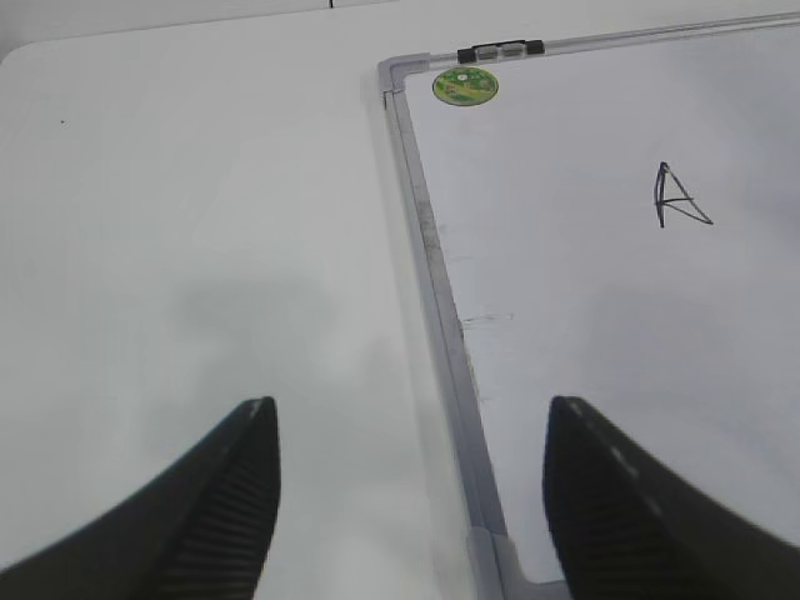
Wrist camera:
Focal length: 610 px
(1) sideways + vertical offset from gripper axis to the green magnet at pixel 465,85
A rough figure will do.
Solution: right: 5 centimeters and up: 4 centimeters
